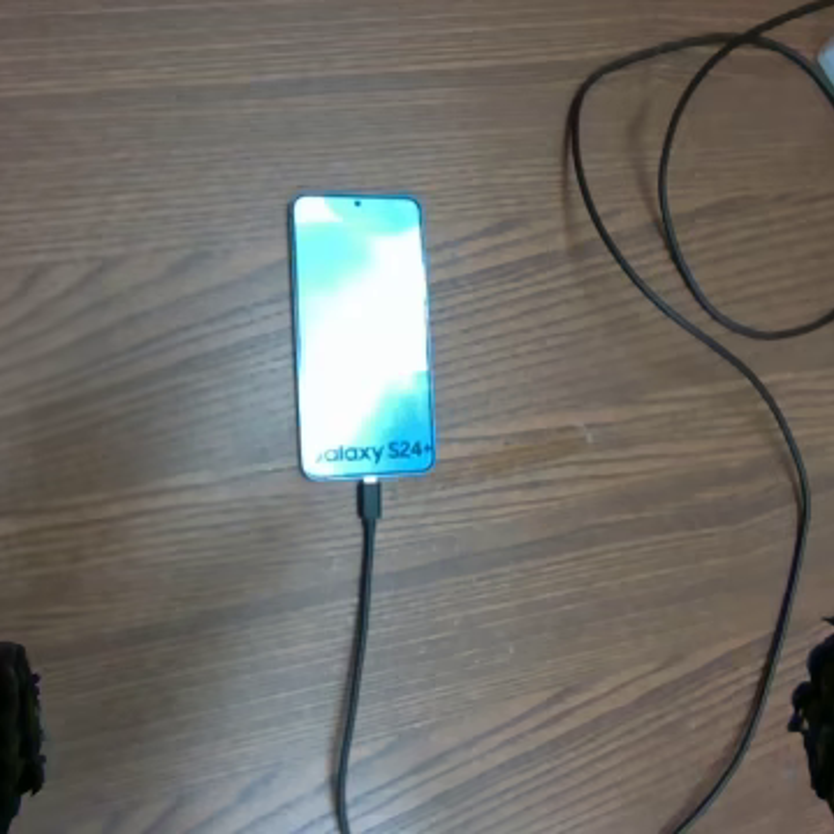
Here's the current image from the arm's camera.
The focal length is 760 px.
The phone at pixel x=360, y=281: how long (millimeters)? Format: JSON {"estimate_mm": 157}
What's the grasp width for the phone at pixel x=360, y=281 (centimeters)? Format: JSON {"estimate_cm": 7.5}
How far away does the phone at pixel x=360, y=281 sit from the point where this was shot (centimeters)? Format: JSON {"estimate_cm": 42.1}
